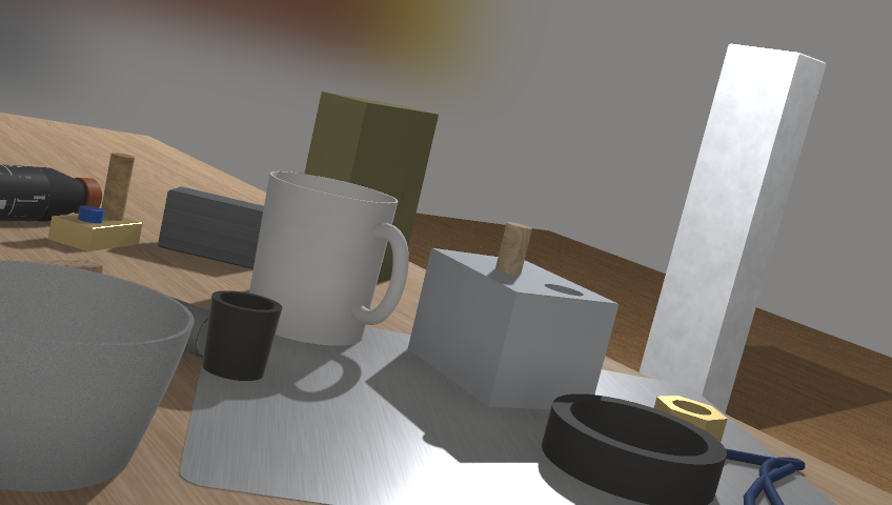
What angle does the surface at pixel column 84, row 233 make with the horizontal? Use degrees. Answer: 89
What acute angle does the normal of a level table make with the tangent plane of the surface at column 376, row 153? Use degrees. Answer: 0
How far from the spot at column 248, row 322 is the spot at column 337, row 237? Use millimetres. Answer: 113
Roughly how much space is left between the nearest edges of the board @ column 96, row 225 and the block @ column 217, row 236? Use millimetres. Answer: 15
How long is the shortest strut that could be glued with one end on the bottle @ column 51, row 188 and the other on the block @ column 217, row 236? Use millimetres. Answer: 60
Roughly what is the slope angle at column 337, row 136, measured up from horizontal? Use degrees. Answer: 90
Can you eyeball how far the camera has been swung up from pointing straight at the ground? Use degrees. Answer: 81
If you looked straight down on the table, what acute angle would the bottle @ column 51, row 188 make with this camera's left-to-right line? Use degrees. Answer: 58
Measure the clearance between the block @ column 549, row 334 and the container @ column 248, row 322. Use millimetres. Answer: 126
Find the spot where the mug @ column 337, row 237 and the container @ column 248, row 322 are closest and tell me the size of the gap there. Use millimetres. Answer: 67
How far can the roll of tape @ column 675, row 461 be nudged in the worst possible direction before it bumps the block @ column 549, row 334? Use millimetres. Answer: 36
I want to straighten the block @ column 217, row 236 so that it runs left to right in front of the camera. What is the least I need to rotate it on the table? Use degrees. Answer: 2
